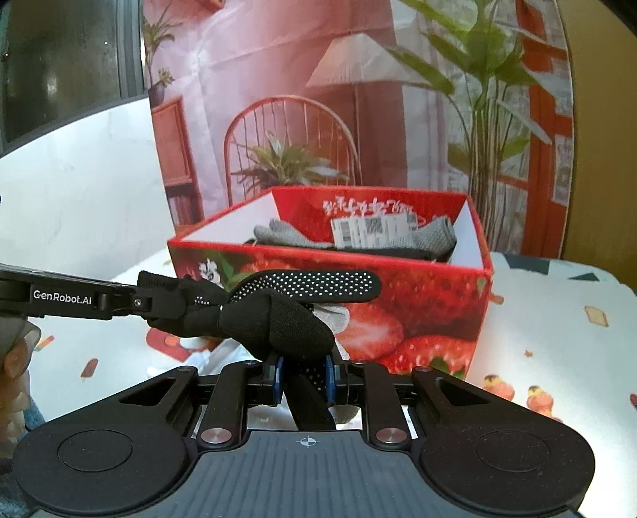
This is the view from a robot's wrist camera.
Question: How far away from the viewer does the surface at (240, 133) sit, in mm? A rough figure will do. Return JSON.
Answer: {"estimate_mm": 741}

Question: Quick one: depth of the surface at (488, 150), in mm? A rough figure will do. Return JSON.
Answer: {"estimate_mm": 485}

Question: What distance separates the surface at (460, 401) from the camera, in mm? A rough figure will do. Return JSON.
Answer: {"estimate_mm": 71}

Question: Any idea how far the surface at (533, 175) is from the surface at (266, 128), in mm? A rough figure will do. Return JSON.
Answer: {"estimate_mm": 646}

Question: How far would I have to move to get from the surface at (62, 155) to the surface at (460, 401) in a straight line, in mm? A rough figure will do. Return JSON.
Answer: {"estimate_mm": 1405}

